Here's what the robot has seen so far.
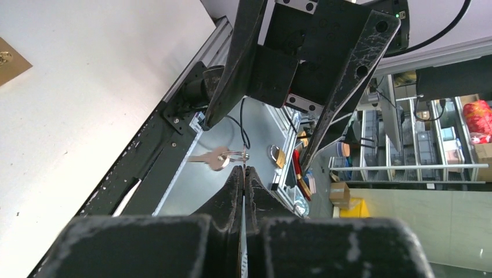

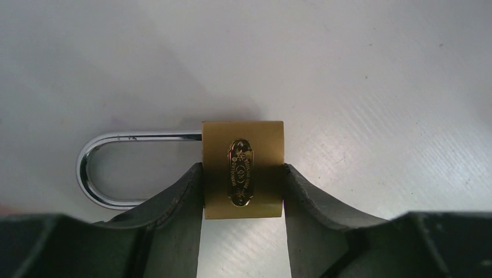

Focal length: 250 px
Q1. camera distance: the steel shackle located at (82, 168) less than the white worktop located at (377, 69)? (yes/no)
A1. yes

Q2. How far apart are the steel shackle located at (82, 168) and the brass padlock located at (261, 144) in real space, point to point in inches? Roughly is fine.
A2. approximately 4 inches

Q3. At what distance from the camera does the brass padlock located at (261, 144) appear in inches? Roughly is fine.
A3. approximately 5 inches

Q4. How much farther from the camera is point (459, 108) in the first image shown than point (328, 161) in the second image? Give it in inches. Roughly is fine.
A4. 141 inches

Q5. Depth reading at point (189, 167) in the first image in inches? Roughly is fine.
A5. approximately 23 inches

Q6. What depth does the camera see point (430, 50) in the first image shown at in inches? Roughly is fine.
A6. approximately 26 inches

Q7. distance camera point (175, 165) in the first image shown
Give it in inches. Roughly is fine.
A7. approximately 22 inches

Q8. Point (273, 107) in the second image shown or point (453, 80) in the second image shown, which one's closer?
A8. point (273, 107) in the second image shown

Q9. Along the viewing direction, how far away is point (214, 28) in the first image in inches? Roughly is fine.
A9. approximately 28 inches

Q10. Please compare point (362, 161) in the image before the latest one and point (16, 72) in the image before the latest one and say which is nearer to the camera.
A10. point (16, 72) in the image before the latest one

